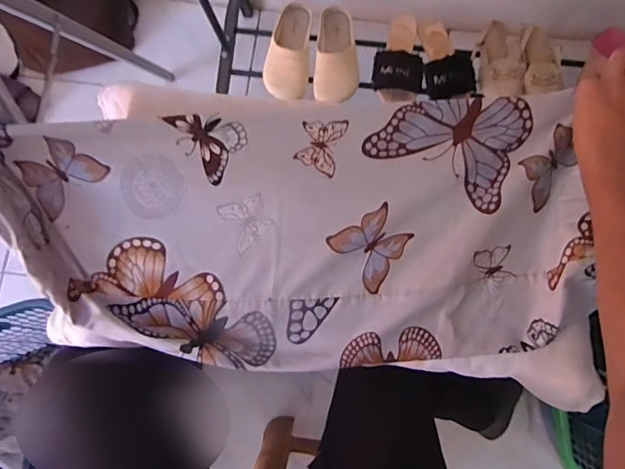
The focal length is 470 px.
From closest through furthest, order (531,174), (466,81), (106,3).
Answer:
(531,174)
(466,81)
(106,3)

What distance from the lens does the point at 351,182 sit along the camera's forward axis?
1.909 ft

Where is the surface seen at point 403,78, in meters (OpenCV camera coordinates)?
(0.207, -0.353, 1.052)

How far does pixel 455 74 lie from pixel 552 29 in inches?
14.99

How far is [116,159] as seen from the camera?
1.952ft

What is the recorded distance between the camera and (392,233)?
582 millimetres

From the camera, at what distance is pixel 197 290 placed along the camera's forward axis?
597 mm

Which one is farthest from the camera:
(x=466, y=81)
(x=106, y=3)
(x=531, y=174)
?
(x=106, y=3)

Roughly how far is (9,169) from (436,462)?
25.30 inches

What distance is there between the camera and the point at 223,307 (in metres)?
0.59

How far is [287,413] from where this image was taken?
1.11 meters

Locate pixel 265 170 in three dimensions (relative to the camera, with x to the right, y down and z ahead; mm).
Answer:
(-56, -78, 585)

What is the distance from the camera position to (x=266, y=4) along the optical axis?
4.155 feet

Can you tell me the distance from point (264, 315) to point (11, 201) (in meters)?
0.33

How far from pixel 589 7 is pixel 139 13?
1174 mm

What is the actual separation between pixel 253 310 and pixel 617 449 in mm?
400

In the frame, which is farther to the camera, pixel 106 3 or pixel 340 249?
pixel 106 3

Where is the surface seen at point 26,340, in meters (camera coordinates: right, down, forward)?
(-0.592, 0.221, 1.044)

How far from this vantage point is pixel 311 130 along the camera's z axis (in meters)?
0.57

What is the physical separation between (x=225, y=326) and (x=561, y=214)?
427 mm

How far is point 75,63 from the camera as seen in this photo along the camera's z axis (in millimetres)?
1369

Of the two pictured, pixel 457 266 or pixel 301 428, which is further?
pixel 301 428

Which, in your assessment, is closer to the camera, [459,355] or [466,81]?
[459,355]
